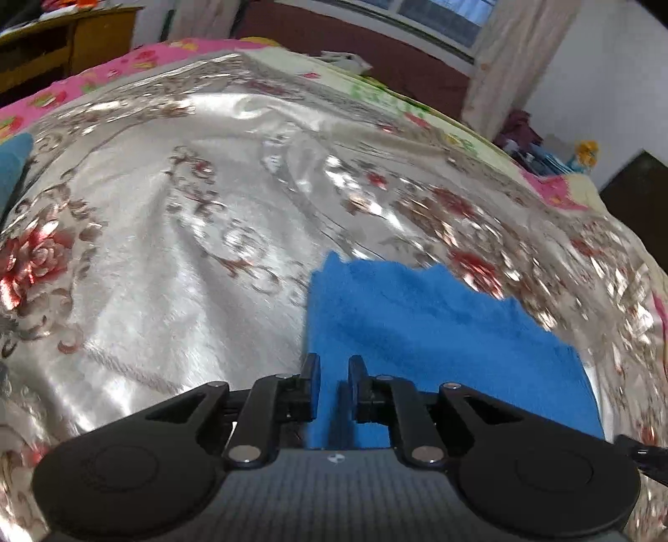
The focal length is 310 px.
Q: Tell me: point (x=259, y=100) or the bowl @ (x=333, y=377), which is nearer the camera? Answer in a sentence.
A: I don't see the bowl anywhere in the frame.
